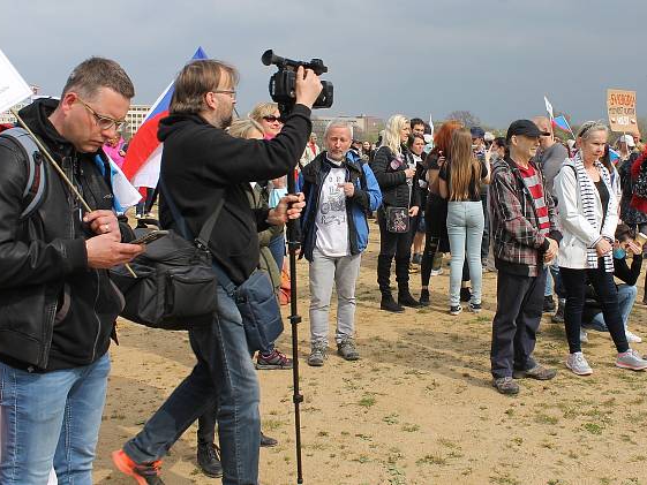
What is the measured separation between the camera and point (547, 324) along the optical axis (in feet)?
23.8

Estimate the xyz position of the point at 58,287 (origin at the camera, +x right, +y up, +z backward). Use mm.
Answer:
(-876, -149, -2481)

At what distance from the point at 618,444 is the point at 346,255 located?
8.59 feet

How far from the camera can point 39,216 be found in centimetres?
247

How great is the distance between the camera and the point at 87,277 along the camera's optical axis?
2.60 metres

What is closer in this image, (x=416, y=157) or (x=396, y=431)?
(x=396, y=431)

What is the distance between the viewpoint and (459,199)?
298 inches

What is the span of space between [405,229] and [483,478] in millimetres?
4097

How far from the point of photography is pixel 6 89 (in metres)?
2.56

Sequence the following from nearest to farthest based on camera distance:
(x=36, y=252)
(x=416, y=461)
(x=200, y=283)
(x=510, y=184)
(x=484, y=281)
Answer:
(x=36, y=252) → (x=200, y=283) → (x=416, y=461) → (x=510, y=184) → (x=484, y=281)

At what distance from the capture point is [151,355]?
6.50 meters

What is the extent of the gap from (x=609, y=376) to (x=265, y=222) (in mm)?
3366

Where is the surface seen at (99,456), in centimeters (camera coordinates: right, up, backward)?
(-131, -127, -440)

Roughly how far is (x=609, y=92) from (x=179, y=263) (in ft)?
37.6

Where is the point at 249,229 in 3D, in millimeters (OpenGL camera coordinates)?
(-323, 56, -3233)

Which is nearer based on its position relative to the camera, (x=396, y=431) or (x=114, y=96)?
(x=114, y=96)

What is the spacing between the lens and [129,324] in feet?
25.4

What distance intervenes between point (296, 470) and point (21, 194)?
2348mm

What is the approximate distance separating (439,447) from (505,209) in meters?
1.82

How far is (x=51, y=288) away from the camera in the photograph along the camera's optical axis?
8.06 ft

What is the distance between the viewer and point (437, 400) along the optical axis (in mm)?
5230

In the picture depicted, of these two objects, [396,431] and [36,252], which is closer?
[36,252]

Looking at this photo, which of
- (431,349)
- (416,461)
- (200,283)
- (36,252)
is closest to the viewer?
(36,252)
